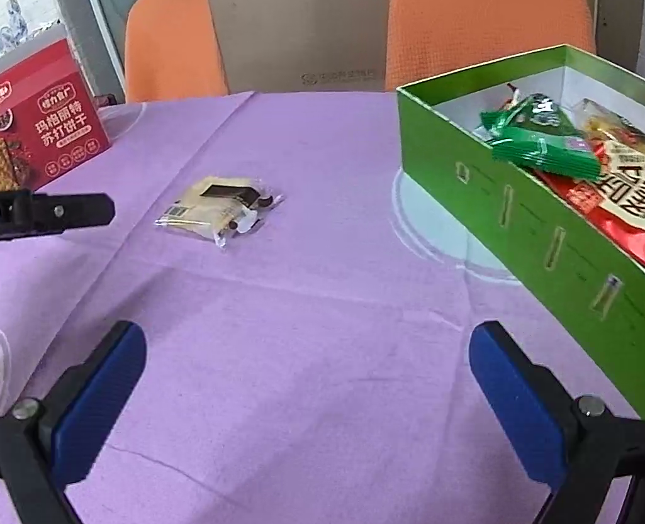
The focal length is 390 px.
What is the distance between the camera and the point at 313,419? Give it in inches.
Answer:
Looks like 6.8 in.
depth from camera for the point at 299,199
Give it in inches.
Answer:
Roughly 11.1 in from the viewpoint.
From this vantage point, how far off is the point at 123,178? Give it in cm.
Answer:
Roughly 35.0 cm.
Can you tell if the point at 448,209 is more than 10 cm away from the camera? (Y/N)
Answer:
Y
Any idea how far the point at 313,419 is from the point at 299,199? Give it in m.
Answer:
They're about 0.164 m apart.
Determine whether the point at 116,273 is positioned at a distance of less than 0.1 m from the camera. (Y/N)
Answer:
N
